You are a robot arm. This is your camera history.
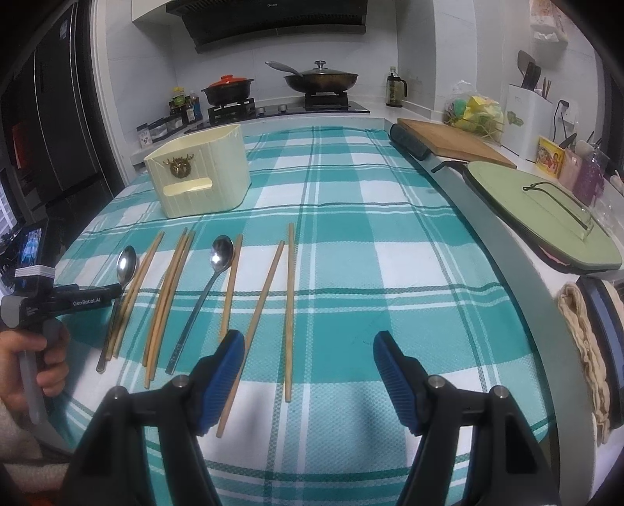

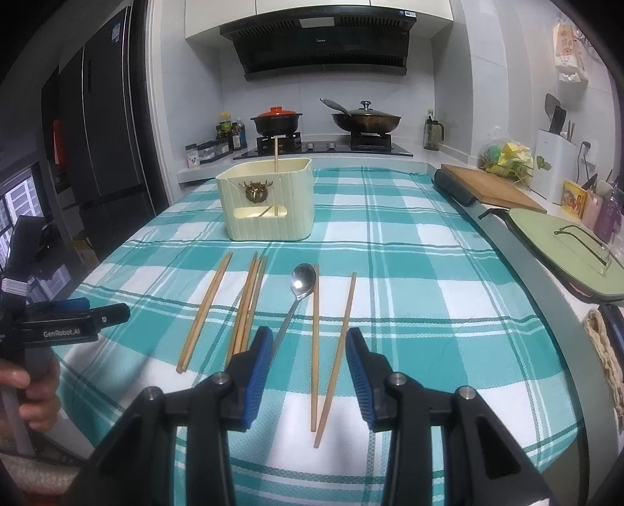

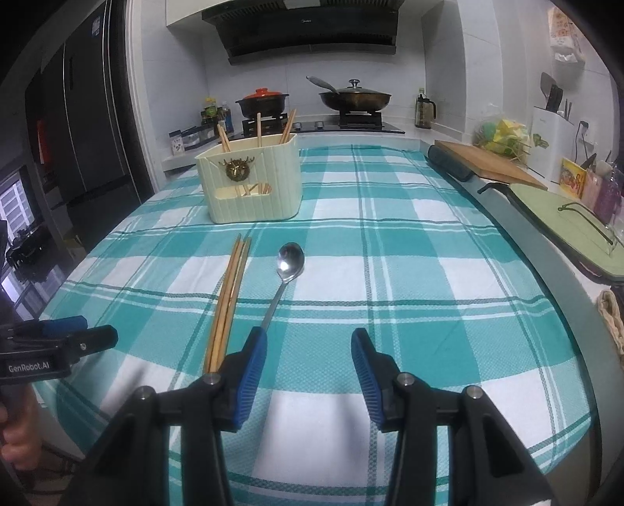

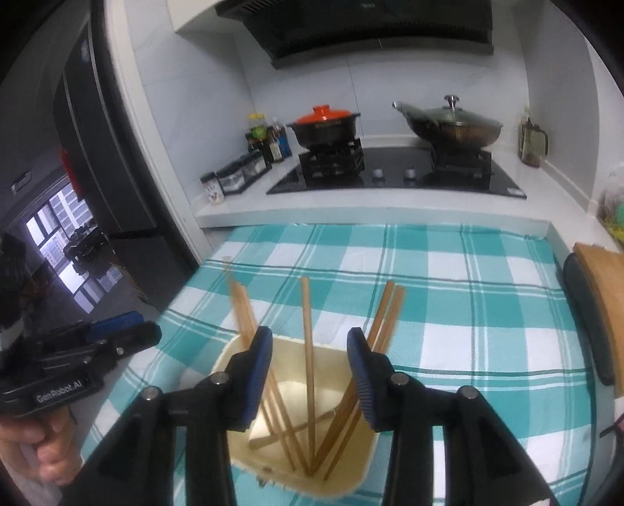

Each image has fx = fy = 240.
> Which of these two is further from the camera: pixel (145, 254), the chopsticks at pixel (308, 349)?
Probably pixel (145, 254).
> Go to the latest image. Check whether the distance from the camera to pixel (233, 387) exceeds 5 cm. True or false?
true
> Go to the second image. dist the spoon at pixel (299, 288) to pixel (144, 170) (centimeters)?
It comes to 98.5 cm.
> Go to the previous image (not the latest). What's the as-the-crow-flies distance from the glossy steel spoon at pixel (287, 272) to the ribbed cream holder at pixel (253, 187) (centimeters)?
Straight line: 16.6 cm.
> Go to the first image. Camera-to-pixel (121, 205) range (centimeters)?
Depth: 47.7 cm.
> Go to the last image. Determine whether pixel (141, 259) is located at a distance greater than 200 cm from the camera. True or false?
false
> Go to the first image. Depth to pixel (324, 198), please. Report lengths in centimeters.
Its depth is about 37.6 cm.
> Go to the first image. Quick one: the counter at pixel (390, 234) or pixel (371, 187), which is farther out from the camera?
I think pixel (371, 187).
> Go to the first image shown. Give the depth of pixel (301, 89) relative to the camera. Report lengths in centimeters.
About 78.8 cm from the camera.
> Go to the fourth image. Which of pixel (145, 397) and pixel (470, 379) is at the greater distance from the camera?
Pixel (470, 379) lies farther out.
